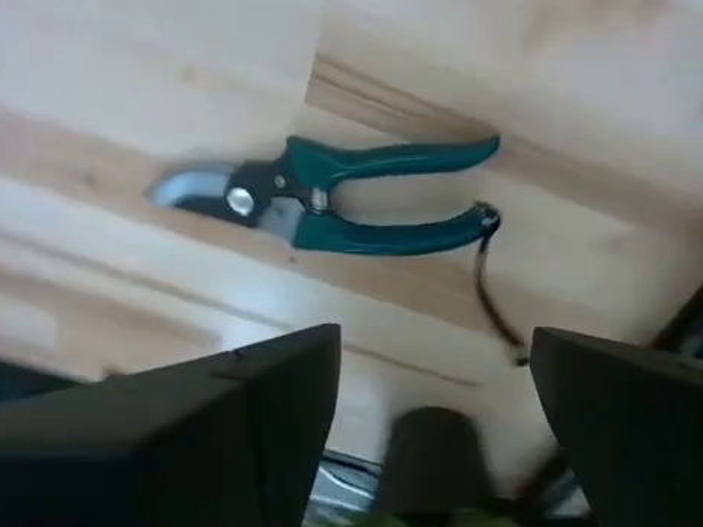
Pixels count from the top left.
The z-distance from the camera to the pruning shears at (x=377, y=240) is 21.5 centimetres.
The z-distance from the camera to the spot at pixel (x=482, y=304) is 22.9 centimetres.
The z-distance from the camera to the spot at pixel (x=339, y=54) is 18.0 centimetres.
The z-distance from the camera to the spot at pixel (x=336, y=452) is 32.3 centimetres.
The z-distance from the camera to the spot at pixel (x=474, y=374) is 25.5 centimetres.
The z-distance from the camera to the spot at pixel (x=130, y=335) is 30.3 centimetres.
